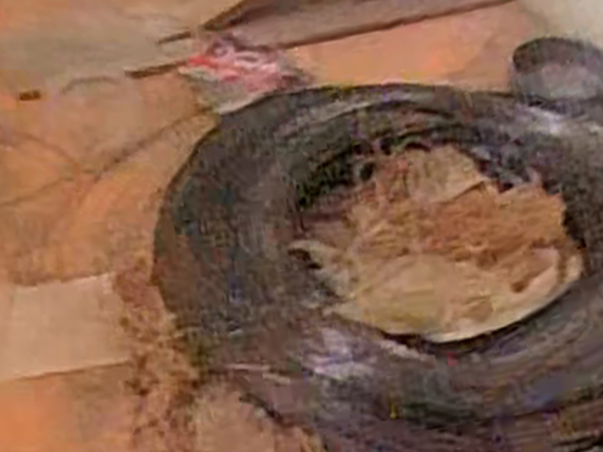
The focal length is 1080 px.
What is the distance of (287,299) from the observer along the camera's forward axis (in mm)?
666

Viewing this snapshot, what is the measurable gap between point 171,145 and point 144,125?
1.18 inches

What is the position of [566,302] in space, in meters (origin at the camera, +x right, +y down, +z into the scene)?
(0.163, 0.047, 0.658)

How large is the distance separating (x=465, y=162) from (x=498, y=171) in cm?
2.5

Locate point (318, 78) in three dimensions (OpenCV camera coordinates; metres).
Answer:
(0.014, -0.126, 0.925)

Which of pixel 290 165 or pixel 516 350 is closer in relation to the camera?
pixel 516 350

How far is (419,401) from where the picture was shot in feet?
1.993

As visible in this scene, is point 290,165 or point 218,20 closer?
point 290,165

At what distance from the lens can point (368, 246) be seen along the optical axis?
70.4 centimetres

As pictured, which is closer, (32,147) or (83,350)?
(83,350)

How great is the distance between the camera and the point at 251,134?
0.775 metres

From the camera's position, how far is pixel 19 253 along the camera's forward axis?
0.738 meters

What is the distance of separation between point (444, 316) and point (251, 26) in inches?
15.30

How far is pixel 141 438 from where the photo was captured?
620 mm

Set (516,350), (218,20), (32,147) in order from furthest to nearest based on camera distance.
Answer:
(218,20) → (32,147) → (516,350)

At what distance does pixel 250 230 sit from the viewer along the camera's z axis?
2.347 feet

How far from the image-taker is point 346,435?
606 mm

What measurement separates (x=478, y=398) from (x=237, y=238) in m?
0.199

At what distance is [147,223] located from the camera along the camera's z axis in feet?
2.449

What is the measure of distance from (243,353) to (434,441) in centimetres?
12.5

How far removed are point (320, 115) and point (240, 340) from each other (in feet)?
0.683

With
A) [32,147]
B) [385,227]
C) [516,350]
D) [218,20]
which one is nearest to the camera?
[516,350]

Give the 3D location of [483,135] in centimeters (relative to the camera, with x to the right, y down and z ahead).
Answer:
(13.1, -6.5, 77.9)
